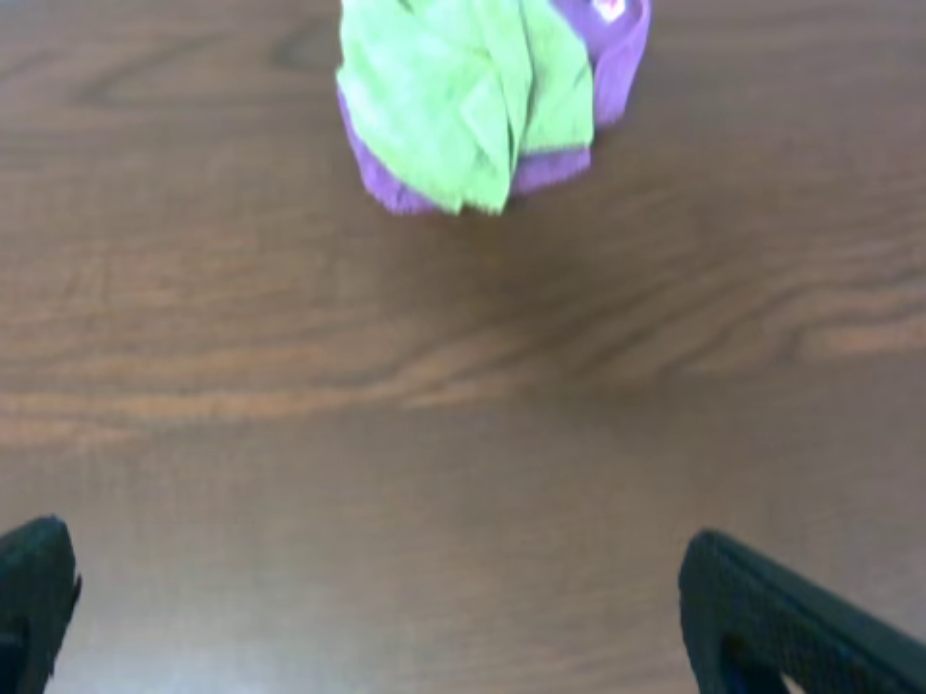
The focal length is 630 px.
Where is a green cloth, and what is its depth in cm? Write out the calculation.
Location: (465, 70)
Endpoints: (348, 106), (591, 106)
Apparent size = 591 - 348 = 243 px
Physical size ~ 14.2 cm
Distance = focal length * physical size / apparent size = 630 * 14.2 / 243 = 36.8 cm
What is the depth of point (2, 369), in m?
0.367
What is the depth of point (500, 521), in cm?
32.5
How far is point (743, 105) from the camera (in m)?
0.402
